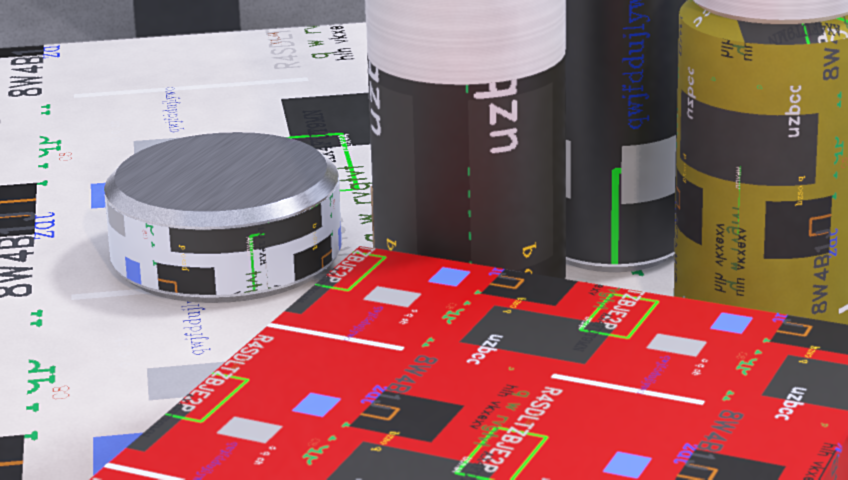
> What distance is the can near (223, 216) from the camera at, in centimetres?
77.0
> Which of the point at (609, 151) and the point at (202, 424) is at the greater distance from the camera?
point at (609, 151)
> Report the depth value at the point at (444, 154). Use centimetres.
65.6
